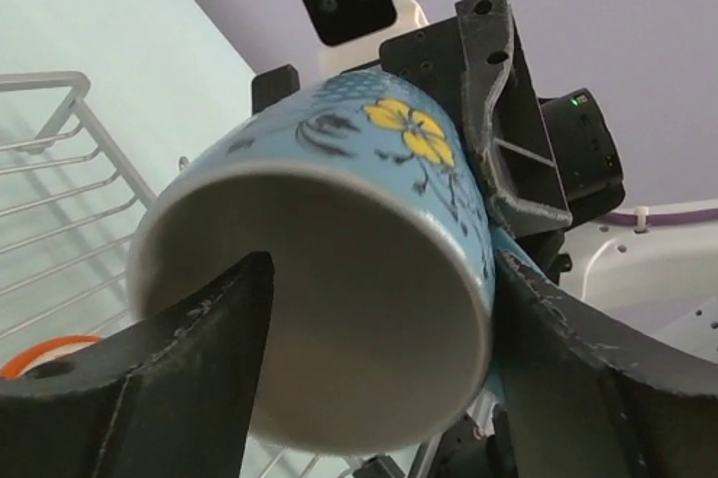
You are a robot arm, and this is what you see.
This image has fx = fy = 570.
From the fingertips, the distance to the dish rack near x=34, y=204 comes to 37 centimetres.
The flowered blue cup near x=345, y=180 is located 5 centimetres from the end effector's fingertips.
